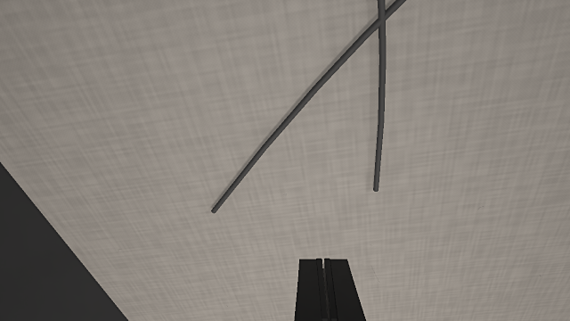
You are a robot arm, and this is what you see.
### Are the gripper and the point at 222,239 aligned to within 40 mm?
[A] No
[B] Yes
[A]

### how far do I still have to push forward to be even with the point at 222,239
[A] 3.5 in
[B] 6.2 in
[A]

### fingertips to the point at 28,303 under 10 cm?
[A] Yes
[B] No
[B]

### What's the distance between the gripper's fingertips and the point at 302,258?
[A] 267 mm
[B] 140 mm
[B]

